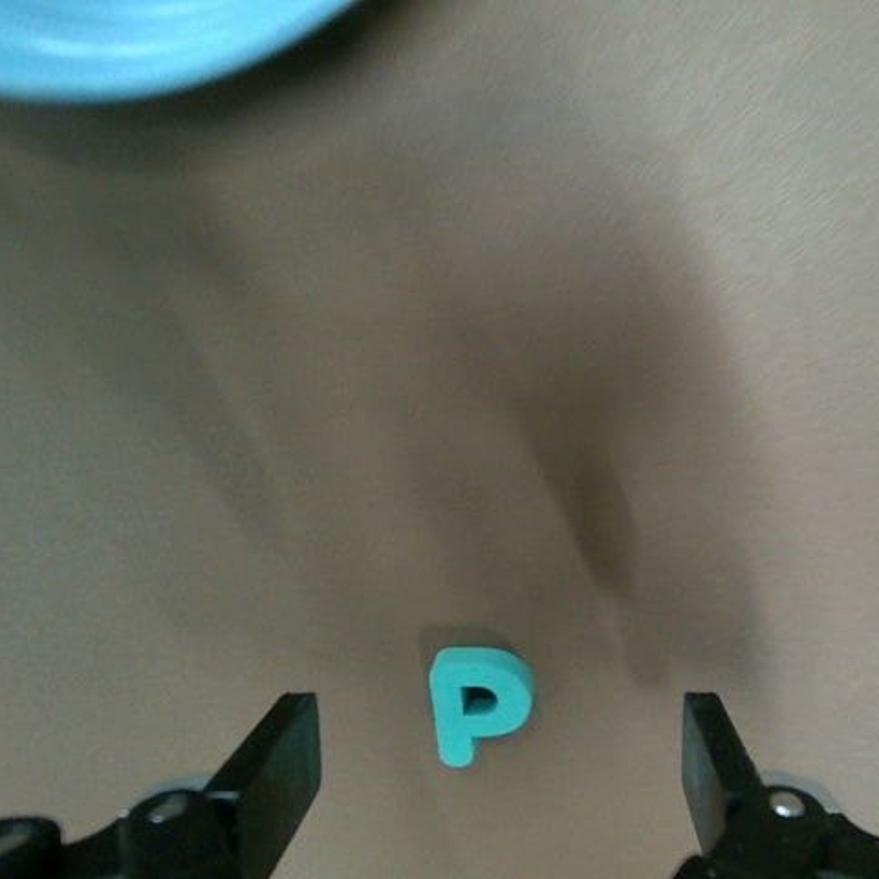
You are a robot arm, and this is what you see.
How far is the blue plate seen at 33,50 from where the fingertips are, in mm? 163mm
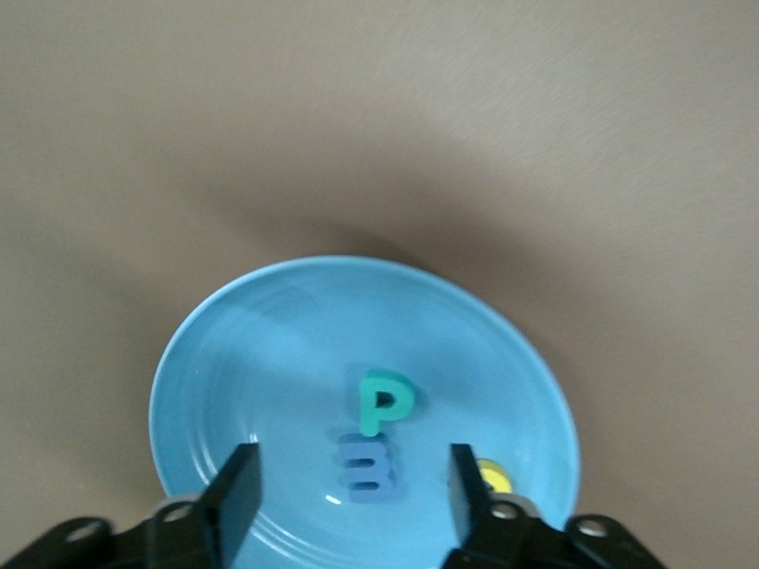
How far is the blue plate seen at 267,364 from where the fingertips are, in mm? 77mm
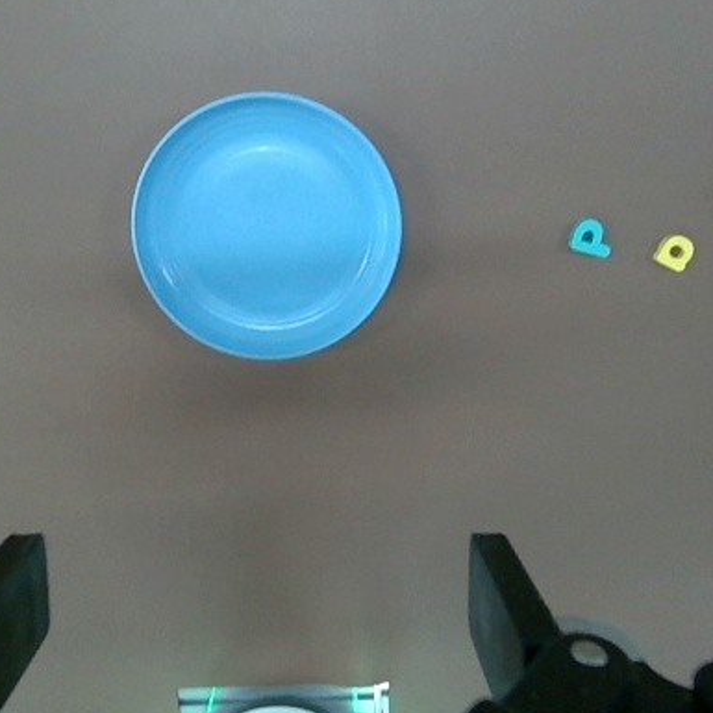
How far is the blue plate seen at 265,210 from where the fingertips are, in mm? 394mm
